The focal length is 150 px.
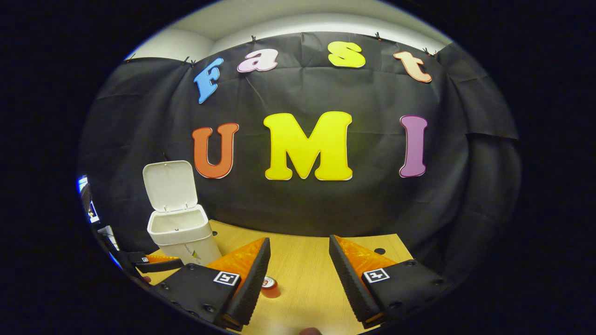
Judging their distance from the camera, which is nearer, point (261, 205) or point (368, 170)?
point (368, 170)

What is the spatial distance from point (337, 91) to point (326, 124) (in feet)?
0.631

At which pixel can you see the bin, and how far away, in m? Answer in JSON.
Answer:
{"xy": [179, 232], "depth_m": 0.252}

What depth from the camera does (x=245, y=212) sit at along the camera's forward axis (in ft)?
2.277

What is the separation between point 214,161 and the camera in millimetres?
653

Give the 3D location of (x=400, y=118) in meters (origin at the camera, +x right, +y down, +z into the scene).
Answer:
(0.429, -0.255, 0.485)

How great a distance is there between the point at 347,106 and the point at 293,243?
0.739m

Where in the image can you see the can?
(269, 286)

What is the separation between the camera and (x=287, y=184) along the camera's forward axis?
2.044ft

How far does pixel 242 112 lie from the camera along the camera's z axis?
0.596 meters

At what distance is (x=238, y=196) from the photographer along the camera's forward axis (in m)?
0.675

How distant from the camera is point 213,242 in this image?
346mm

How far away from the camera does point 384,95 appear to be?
498 mm

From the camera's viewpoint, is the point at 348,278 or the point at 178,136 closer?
the point at 348,278

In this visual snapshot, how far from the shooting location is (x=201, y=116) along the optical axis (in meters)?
0.628

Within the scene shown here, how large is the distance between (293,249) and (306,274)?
17.5 cm

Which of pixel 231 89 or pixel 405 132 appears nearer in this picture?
pixel 405 132

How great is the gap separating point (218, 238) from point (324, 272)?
549 millimetres

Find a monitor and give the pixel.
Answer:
(88,209)

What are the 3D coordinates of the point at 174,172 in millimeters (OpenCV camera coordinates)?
(-432, 1, 382)
